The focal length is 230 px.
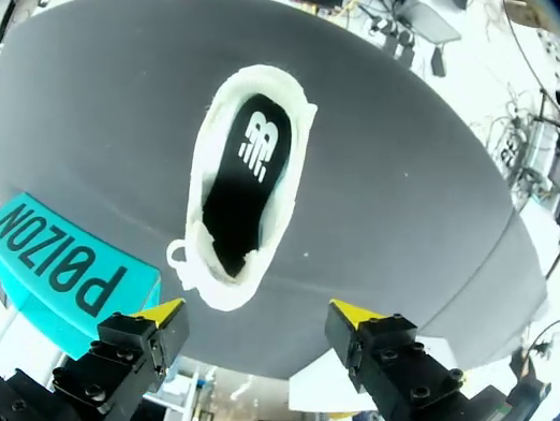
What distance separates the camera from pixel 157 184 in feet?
0.834

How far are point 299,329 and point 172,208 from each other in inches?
12.07

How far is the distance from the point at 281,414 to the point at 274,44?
181.53 inches

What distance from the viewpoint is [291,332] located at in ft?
1.265

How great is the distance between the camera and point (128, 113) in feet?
0.694

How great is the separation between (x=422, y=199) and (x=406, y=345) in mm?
252

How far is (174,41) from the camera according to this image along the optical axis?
0.583ft

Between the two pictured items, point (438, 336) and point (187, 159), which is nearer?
point (187, 159)

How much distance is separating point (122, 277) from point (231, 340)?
0.843 feet

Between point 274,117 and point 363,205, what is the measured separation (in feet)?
0.510

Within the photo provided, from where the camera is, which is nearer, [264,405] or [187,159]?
[187,159]

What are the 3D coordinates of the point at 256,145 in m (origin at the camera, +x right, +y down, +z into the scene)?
(-0.020, -0.058, 0.195)

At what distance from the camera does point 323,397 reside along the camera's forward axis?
1.173ft

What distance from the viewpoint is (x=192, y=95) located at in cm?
20.9

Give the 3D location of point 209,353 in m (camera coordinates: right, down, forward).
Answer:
(-0.160, 0.340, 0.441)

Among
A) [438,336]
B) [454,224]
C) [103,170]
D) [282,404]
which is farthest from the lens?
[282,404]

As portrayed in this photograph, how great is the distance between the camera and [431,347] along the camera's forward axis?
0.399 metres

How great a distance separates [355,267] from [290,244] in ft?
0.351

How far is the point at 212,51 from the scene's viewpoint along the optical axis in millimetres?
188

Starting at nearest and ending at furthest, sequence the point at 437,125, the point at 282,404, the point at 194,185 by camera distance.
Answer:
the point at 194,185
the point at 437,125
the point at 282,404

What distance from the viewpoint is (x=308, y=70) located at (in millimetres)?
200

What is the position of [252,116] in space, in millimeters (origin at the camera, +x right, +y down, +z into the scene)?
(-22, -81, 183)

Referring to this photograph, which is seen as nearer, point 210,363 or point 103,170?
point 103,170
